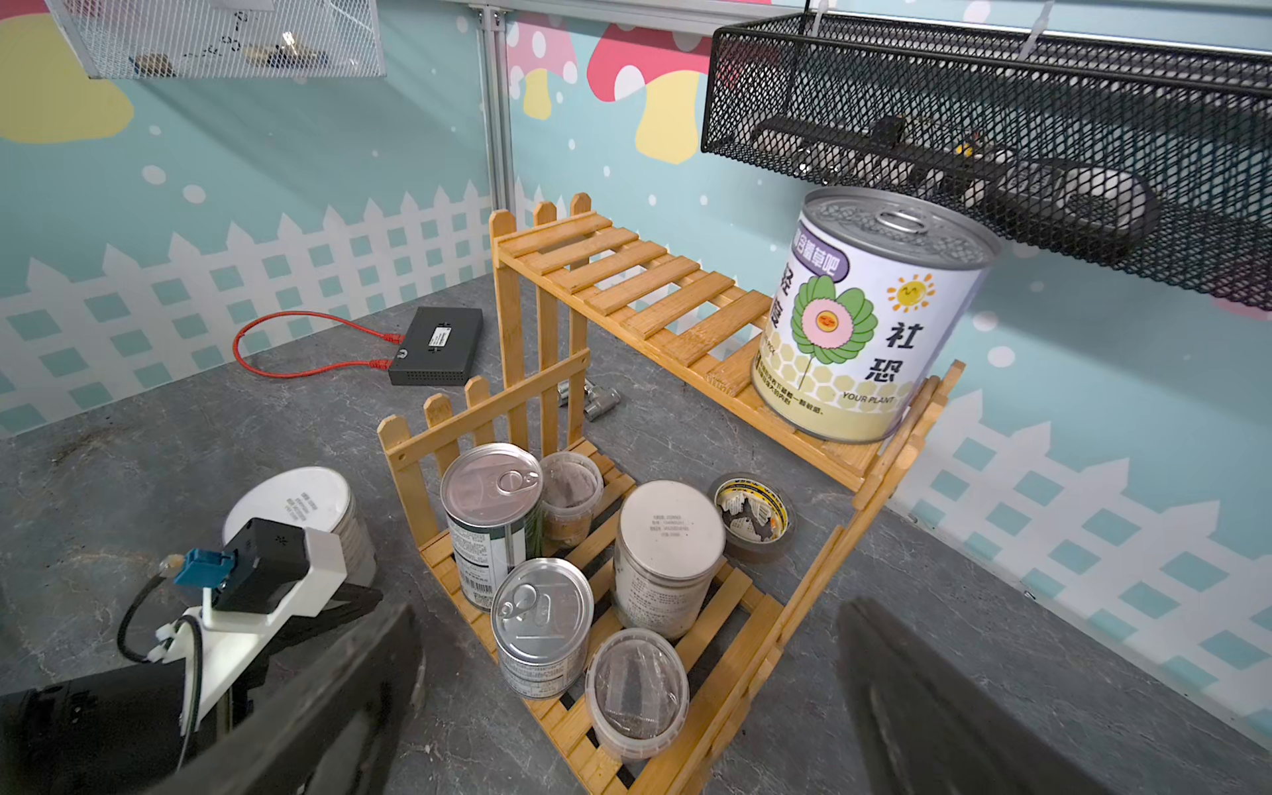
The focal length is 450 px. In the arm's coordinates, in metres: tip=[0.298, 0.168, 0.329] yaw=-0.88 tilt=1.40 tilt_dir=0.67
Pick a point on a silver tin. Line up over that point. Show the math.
Silver tin: pixel (540, 617)
Where the gripper would land: below the image
Gap right in the image ≈ -0.040 m
Gap up in the image ≈ 0.125 m
Image right, in the arm's axes = (cos(yaw), sin(yaw)) = (cos(-0.88), sin(-0.88)) = (0.637, -0.771)
Image up, in the arm's axes = (-sin(yaw), cos(yaw)) = (0.771, 0.637)
Move = gap right × image right + gap up × image up = -0.040 × (0.637, -0.771) + 0.125 × (0.771, 0.637) = (0.071, 0.110) m
Target = tip + move = (0.298, 0.168) + (0.071, 0.110) = (0.369, 0.278) m
Distance to move = √(0.071² + 0.110²) = 0.131 m
Lined up before moving (within 0.02 m)? 0.131 ≥ 0.02, so no
